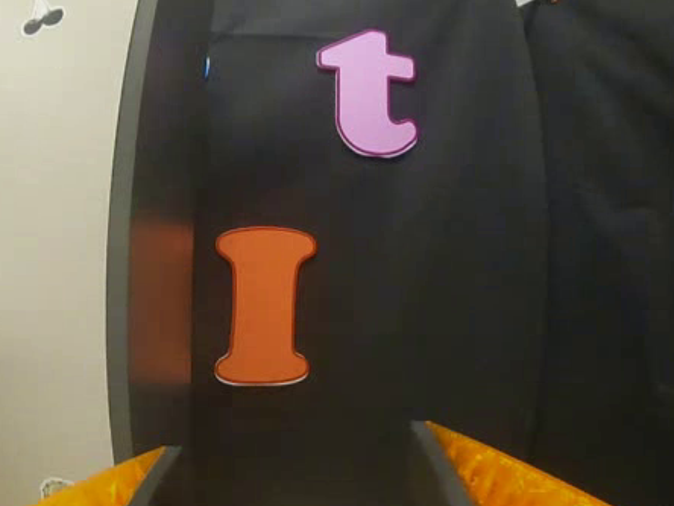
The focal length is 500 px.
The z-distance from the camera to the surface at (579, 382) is 0.834 m.
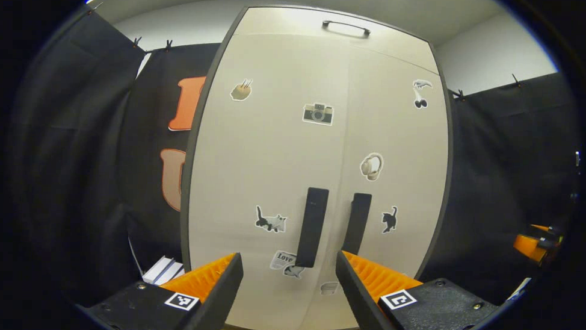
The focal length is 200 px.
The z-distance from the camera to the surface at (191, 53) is 0.837 m.
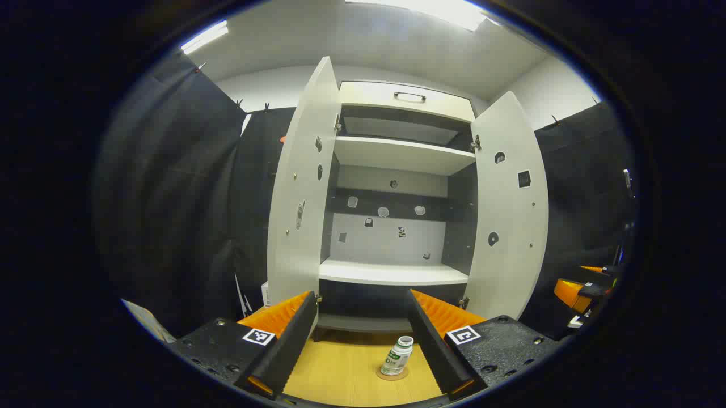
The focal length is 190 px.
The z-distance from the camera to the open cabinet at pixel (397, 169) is 0.788 m.
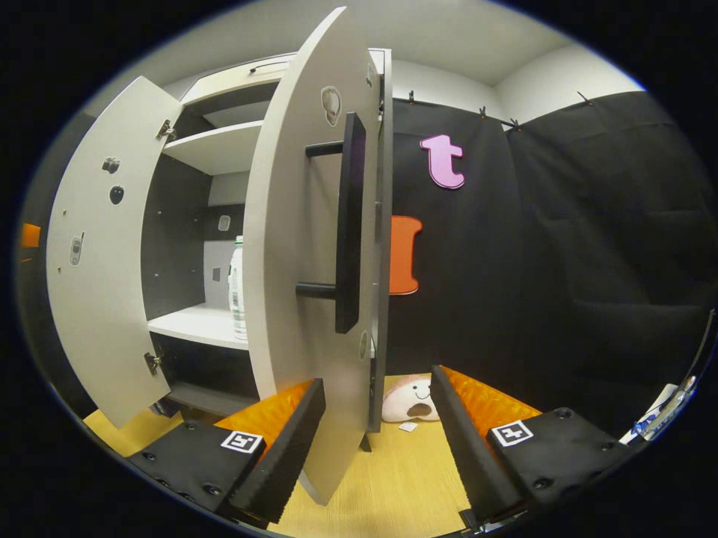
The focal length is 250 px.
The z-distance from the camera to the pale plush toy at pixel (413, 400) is 0.525 m.
